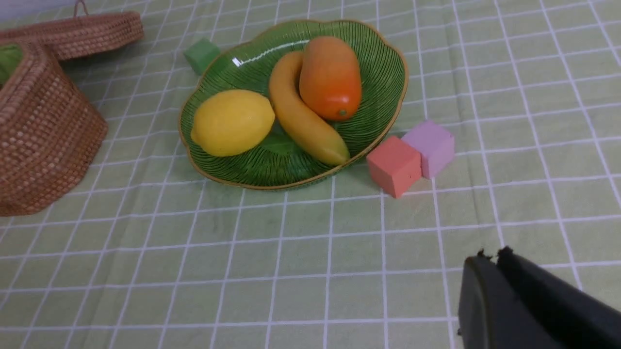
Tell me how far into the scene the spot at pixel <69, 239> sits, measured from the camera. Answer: Roughly 18.7 inches
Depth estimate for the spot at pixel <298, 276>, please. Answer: Roughly 15.1 inches
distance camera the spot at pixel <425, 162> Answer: Roughly 15.4 inches
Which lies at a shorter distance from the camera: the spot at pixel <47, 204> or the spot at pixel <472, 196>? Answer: The spot at pixel <472, 196>
